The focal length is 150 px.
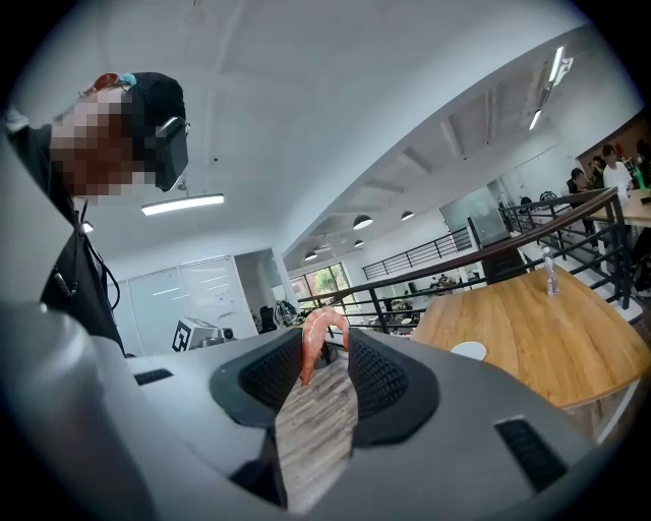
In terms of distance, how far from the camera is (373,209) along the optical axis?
15.744 feet

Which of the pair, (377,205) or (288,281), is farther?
(377,205)

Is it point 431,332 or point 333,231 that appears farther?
point 333,231

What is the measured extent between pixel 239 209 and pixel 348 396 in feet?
9.57

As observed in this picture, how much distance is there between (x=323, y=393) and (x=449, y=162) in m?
5.84

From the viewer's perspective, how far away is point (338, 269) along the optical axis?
20.678 ft

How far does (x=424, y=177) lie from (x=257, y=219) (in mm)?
4899

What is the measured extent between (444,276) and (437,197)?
3781 millimetres

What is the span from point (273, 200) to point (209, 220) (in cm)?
111.9

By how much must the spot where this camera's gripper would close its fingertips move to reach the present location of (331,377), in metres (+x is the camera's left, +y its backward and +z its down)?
(-0.055, -1.198, 1.126)

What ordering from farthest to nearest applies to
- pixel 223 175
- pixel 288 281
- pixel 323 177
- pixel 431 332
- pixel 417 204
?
pixel 417 204, pixel 288 281, pixel 223 175, pixel 323 177, pixel 431 332

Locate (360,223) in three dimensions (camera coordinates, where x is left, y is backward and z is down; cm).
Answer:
(-64.5, -281.3, -65.7)

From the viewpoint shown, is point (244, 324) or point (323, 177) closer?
point (323, 177)

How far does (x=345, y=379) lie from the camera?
1.20 metres

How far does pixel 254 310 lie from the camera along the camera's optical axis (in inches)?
150.34

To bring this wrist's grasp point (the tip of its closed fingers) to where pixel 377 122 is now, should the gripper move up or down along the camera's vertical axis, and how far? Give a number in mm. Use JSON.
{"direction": "up", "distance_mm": 1073}

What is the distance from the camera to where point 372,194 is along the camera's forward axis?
3973mm

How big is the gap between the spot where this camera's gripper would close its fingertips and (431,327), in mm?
822

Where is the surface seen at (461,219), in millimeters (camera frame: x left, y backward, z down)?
(-4400, -3988, -1272)

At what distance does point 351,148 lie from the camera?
1.15 metres

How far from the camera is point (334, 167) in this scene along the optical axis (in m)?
1.35

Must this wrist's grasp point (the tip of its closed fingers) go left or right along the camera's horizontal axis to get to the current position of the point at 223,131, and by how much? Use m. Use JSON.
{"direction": "left", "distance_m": 1.120}

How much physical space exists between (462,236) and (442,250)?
30.79 inches

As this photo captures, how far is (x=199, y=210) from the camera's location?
6.468ft

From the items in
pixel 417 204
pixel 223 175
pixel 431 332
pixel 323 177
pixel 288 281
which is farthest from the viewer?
pixel 417 204

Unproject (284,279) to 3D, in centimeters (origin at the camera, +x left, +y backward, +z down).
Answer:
(71.3, -254.7, 35.8)

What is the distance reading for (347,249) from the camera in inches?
214.55
